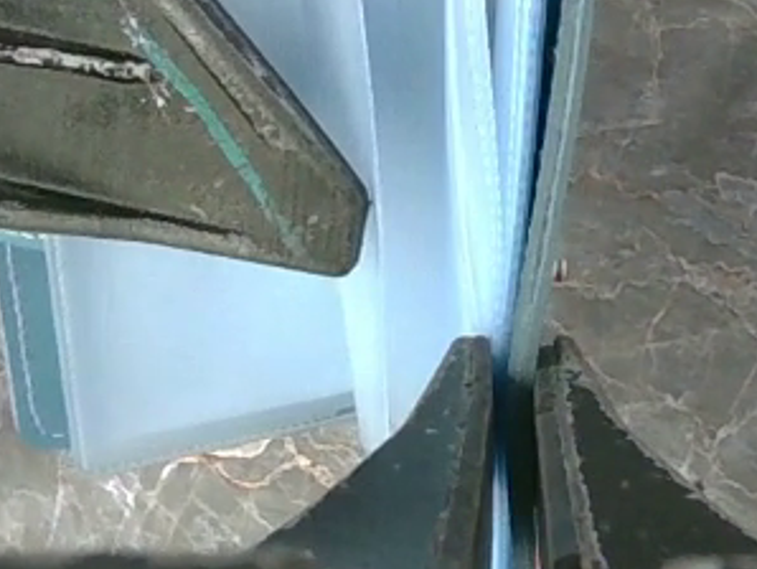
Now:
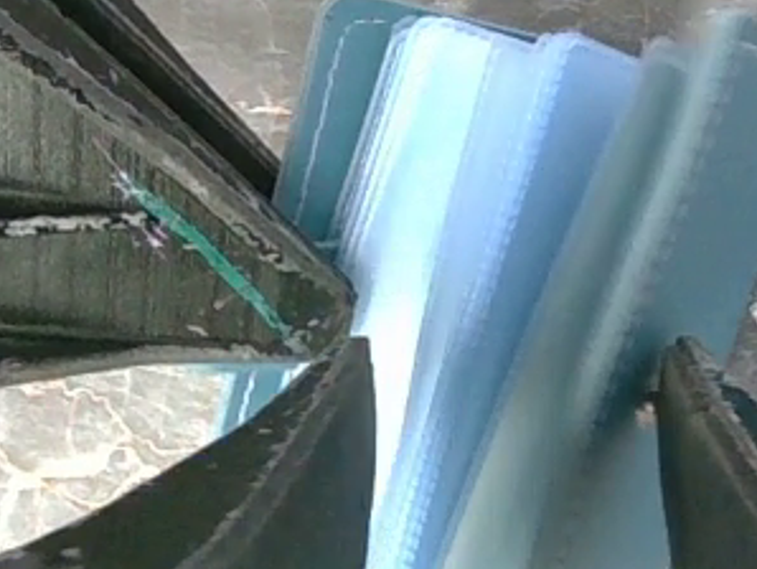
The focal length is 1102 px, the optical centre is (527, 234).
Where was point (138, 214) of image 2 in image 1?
moved
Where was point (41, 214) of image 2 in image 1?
moved
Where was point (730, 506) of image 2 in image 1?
on the gripper
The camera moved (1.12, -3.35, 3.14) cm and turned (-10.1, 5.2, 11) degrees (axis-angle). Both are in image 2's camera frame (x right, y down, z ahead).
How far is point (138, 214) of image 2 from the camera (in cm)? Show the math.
Match in image 1: it moved, so can't triangulate
Estimated depth ≈ 14.7 cm
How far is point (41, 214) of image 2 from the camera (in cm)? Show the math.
Match in image 1: it moved, so can't triangulate
Estimated depth ≈ 14.2 cm
